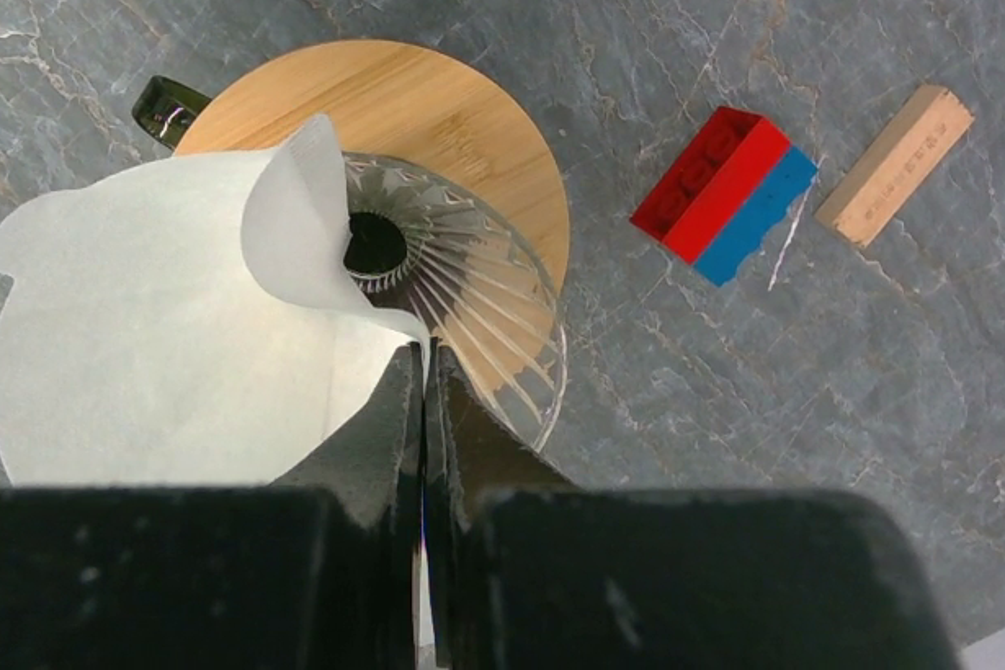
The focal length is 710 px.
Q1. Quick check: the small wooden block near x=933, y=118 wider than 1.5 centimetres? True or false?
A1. True.

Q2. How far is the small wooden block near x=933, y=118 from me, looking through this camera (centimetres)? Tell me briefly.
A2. It's about 31.2 centimetres away.

